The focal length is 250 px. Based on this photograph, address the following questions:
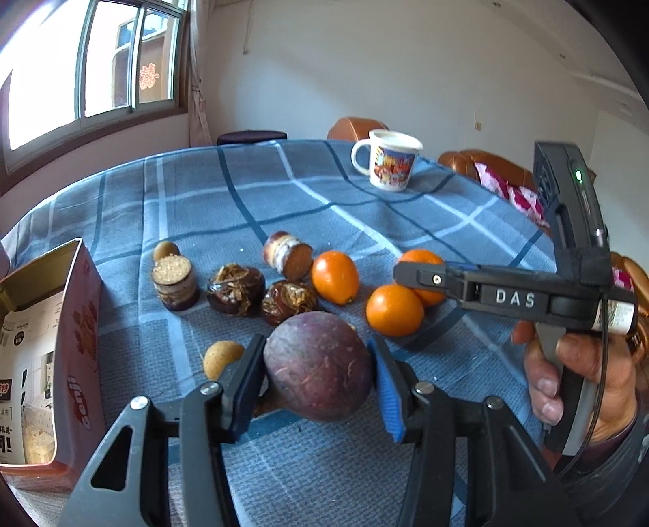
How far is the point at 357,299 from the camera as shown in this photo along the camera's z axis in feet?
0.632

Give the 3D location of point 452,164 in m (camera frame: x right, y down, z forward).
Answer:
(1.329, -1.110, 1.986)

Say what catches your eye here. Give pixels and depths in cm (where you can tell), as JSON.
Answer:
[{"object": "printed mug", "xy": [387, 164], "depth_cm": 38.4}, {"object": "dark purple passion fruit", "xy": [319, 371], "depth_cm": 8.5}, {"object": "small yellow-brown fruit", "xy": [223, 357]}, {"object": "blue checked cloth", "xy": [243, 203], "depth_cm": 31.3}, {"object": "open pink tin box", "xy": [61, 365]}]

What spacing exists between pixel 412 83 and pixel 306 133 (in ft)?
4.010

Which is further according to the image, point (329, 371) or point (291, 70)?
point (291, 70)

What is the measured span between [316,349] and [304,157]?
1.309 feet

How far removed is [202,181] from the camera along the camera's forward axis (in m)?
0.321

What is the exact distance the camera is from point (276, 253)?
0.194 meters

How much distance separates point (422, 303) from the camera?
179mm

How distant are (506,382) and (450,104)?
9.275ft

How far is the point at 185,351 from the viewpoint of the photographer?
0.141 metres

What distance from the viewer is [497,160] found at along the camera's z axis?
1.908 metres

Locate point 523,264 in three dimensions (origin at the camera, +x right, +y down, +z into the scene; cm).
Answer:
(30.1, -1.8, 27.0)

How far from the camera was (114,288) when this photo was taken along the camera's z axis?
17.2cm

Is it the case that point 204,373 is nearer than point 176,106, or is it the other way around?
point 204,373

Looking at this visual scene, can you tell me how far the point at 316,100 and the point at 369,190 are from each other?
2.158 meters

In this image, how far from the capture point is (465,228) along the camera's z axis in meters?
0.328

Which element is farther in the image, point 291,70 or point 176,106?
point 291,70
